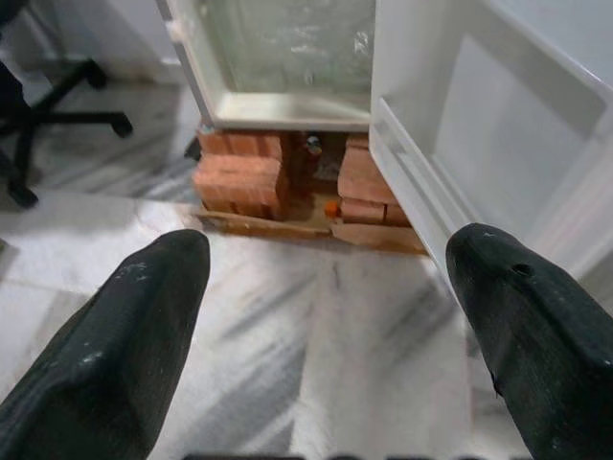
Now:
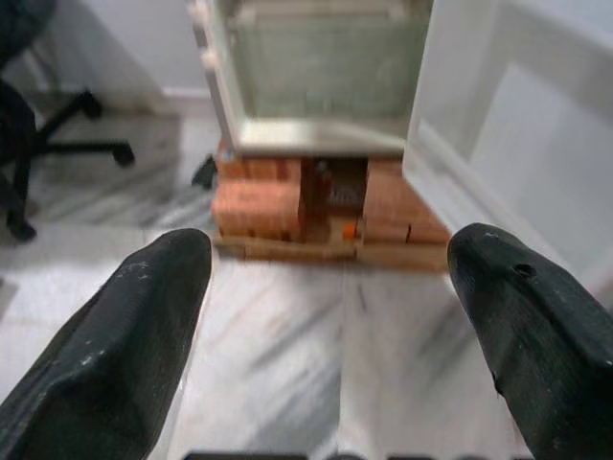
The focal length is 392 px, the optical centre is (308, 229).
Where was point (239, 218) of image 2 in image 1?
[220, 193]
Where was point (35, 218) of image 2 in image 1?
[38, 186]
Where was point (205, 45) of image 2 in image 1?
[170, 16]
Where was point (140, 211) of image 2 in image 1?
[133, 182]
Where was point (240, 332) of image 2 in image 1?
[215, 303]
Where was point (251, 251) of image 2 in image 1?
[232, 225]
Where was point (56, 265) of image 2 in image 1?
[54, 232]
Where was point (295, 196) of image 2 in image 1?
[274, 172]
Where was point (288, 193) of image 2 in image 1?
[268, 168]
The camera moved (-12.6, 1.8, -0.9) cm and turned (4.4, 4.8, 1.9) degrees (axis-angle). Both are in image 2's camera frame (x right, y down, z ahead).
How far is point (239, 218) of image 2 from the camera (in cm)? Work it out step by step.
Match in image 1: (220, 193)
Lens distortion: small
With the camera's turn undone = (220, 193) rotated by (-4.4, -4.8, -1.9) degrees = (184, 226)
Shift in x = 184 - 239 = -55 px
Pixels from centre = 184 - 308 = -124 px
Depth = (focal length * move right - pixels from centre * move ahead) / shift = (392 * (-12.6) - (-124) * (-0.9)) / (-55) = (-4939.2 - 111.6) / (-55) = -5050.8 / (-55) = 91.8 cm
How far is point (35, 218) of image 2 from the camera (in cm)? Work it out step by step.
Match in image 1: (38, 186)
Lens distortion: small
With the camera's turn undone = (38, 186) rotated by (-4.4, -4.8, -1.9) degrees = (-13, 225)
Shift in x = -13 - 35 = -48 px
Pixels from centre = -13 - 308 = -321 px
Depth = (focal length * move right - pixels from centre * move ahead) / shift = (392 * (-12.6) - (-321) * (-0.9)) / (-48) = (-4939.2 - 288.9) / (-48) = -5228.1 / (-48) = 108.9 cm
